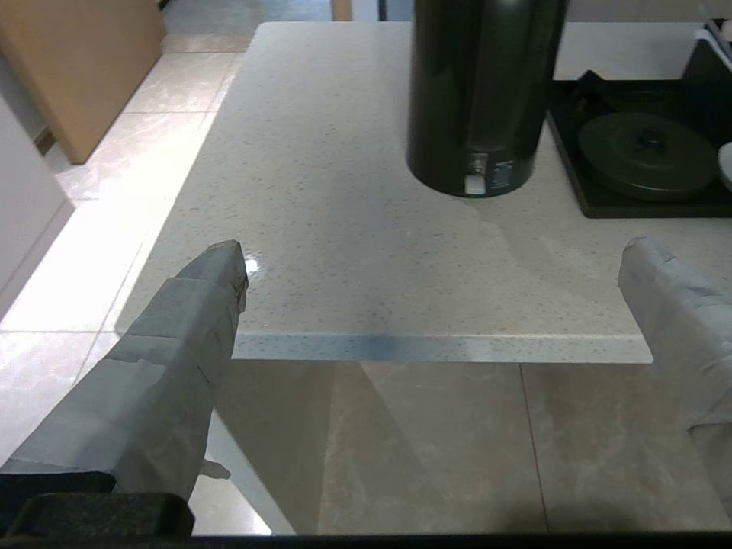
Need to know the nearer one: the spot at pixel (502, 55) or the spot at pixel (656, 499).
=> the spot at pixel (502, 55)
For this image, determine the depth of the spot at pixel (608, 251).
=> 0.432 m
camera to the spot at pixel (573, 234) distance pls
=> 0.448 m
